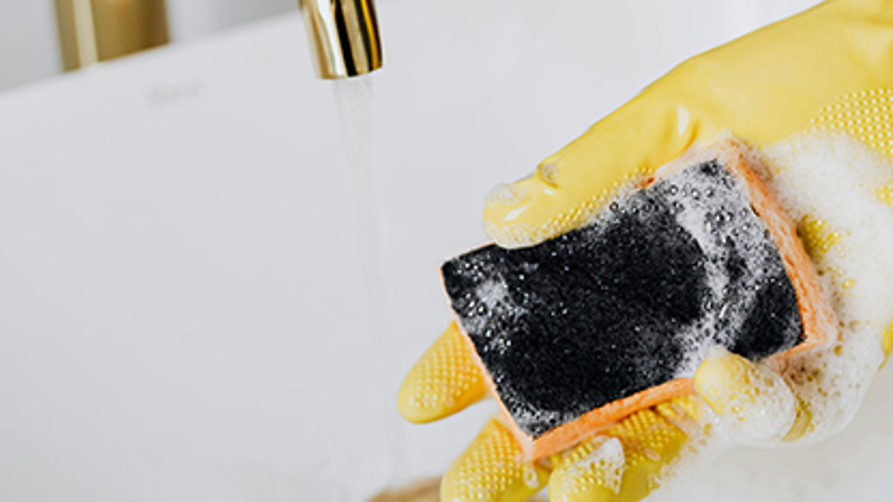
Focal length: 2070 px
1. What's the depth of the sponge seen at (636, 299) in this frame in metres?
roughly 0.601 m
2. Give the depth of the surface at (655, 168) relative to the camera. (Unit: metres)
roughly 0.630 m
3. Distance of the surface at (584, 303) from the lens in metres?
roughly 0.599 m
